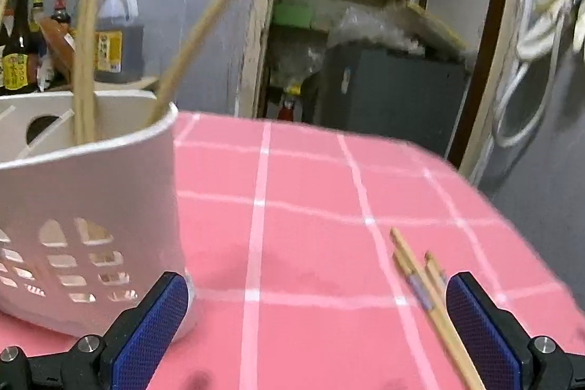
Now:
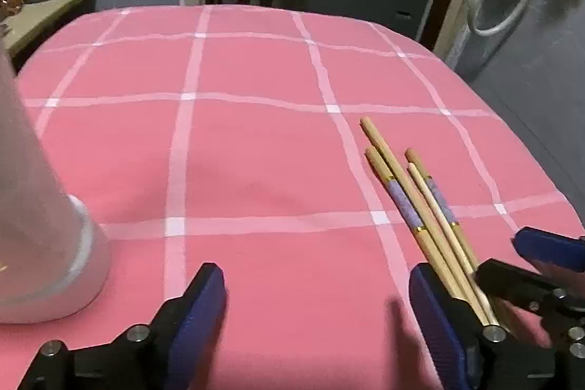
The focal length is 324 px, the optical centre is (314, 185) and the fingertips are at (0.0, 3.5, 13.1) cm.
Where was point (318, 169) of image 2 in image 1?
[356, 265]
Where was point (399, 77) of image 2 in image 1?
[423, 194]
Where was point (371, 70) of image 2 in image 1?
[401, 188]
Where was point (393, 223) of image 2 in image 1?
[411, 306]
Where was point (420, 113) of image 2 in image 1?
[438, 224]
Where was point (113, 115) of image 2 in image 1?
[200, 208]
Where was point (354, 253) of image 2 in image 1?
[380, 326]
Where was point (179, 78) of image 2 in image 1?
[250, 187]
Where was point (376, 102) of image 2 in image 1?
[404, 215]
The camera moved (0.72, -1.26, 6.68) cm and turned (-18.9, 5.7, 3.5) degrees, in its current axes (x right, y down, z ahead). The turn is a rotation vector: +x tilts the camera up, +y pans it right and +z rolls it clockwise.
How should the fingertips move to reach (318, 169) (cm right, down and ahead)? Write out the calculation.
In image 1: (356, 265)
Lens distortion: too large to triangulate
Depth ≈ 19.1 cm
Right of the camera = (x - centre x) × depth / focal length = (318 - 314) × 19.1 / 324 = 0.2 cm
Down from the camera = (y - centre y) × depth / focal length = (169 - 185) × 19.1 / 324 = -0.9 cm
Offset = (right, down, depth) - fingertips = (0.2, -0.9, 19.1) - (0.0, 3.5, 13.1) = (0.2, -4.4, 6.0) cm
Would closing now pinch that exact spot? no
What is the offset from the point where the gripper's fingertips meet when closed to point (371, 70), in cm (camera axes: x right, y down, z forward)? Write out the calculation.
In image 1: (401, 188)
Lens distortion: small
Without the rotation = (401, 188) rotated by (18.9, -5.7, -3.5) degrees = (367, 74)
Parallax in x = 367 - 371 = -4 px, too small to triangulate
Depth ≈ 29.2 cm
Right of the camera ≈ 5.5 cm
Down from the camera ≈ -11.0 cm
Offset = (right, down, depth) - fingertips = (5.5, -11.0, 29.2) - (0.0, 3.5, 13.1) = (5.5, -14.5, 16.1) cm
Would closing now pinch that exact spot? no
